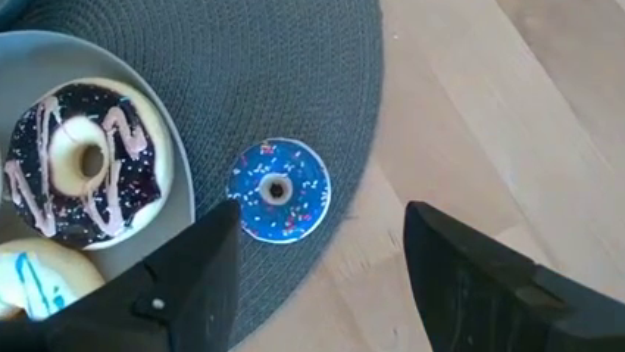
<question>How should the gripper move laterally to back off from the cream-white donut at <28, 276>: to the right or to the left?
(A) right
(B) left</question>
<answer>(A)</answer>
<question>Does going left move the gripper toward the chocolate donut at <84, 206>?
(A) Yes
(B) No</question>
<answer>(A)</answer>
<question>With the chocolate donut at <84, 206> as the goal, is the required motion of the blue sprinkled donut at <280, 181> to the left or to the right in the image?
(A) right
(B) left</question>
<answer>(B)</answer>
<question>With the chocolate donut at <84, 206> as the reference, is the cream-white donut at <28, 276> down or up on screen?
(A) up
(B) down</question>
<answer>(B)</answer>
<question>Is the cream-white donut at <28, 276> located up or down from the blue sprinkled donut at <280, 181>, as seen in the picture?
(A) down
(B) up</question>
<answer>(A)</answer>
